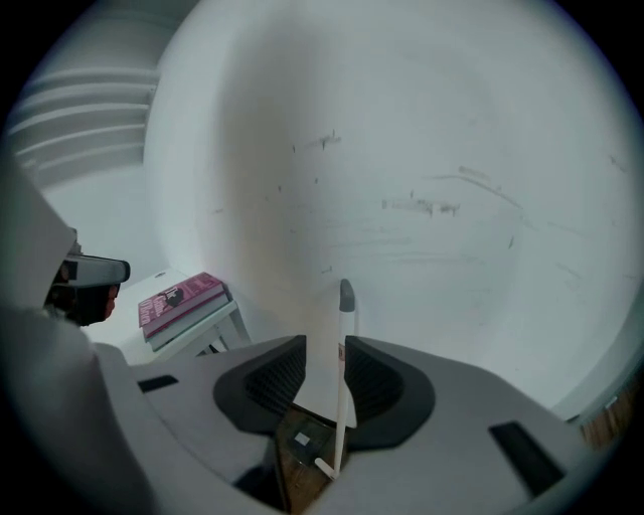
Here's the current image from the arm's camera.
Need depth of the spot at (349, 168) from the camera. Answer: Close to 163 mm.
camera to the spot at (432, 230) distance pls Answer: I'd say 149 mm.
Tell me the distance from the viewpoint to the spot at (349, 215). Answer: Depth: 184 mm.
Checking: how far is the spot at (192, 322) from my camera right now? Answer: Somewhere near 300 mm.
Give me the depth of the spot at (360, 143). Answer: Its depth is about 146 mm.
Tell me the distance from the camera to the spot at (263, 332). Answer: The camera is 395 mm from the spot at (263, 332).
